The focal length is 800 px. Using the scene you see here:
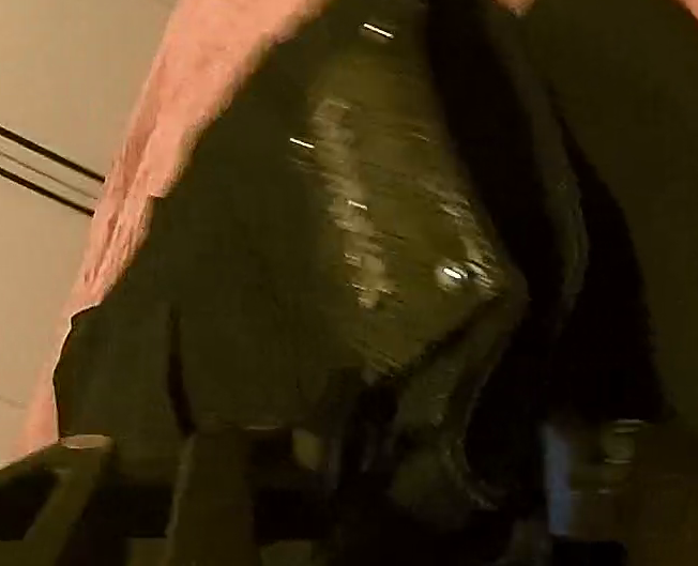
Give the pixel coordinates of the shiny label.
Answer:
(388, 186)

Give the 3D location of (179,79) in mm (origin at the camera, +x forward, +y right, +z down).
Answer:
(537, -121, -140)

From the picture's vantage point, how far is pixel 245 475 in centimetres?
8.3

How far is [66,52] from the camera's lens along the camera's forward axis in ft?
4.458

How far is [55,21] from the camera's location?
134.1cm

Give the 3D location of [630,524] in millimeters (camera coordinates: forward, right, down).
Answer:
(70, 26, 24)

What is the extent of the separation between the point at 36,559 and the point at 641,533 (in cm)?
5.6

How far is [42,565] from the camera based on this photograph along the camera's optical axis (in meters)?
0.065

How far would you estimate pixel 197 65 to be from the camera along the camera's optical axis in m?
0.510

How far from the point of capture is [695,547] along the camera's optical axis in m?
0.065

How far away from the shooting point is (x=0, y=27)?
1285 millimetres

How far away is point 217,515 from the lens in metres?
0.075
